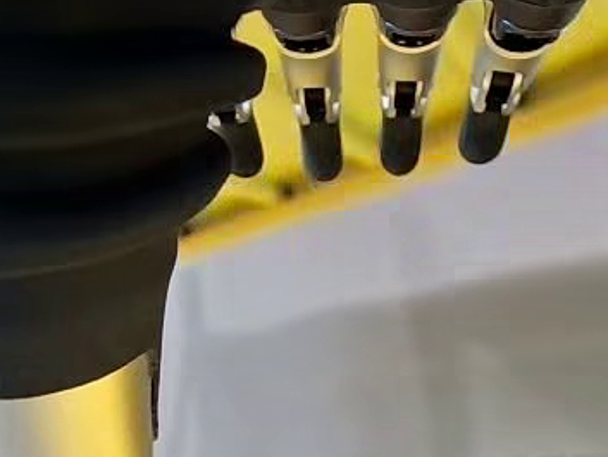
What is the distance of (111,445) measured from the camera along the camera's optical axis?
80mm

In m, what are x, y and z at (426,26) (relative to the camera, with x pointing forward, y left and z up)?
(0.136, -0.031, 0.050)

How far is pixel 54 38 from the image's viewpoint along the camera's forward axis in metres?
0.053

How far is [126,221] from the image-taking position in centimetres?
6.3

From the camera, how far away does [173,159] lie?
0.219ft

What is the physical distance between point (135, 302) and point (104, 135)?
2.4cm

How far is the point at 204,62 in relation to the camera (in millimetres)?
63

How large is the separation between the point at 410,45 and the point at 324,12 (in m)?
0.030

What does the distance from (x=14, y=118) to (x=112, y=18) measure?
0.013 meters

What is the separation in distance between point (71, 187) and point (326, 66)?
0.111 m

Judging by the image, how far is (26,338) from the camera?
0.223ft

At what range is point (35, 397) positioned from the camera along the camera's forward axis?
2.85 inches

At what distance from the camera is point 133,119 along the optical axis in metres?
0.059

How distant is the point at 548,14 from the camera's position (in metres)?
0.106

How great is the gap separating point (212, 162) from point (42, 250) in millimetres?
22

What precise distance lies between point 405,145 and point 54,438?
148 mm

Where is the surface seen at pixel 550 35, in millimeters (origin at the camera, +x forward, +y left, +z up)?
(121, -56, 44)

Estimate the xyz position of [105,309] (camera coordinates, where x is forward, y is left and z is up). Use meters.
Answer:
(0.070, 0.024, -0.010)
